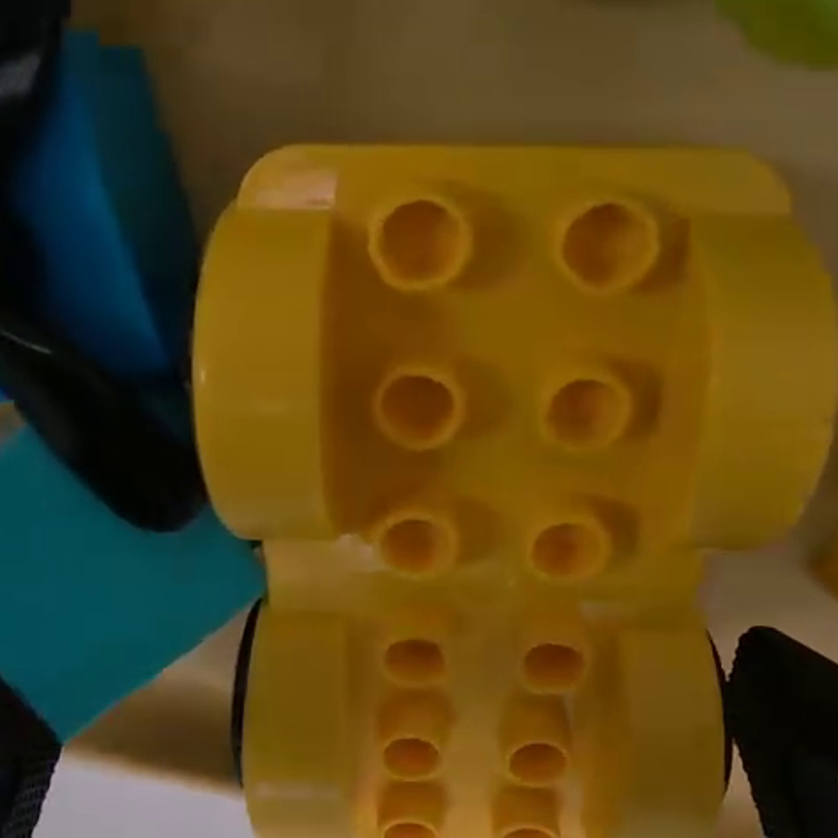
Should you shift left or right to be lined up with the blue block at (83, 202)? left
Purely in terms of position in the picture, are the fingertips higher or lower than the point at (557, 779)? Higher.
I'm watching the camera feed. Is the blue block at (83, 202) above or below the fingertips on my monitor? Above.
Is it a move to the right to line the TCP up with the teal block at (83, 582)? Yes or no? No.
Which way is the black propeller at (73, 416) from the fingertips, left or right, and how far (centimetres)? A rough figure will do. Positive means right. -3
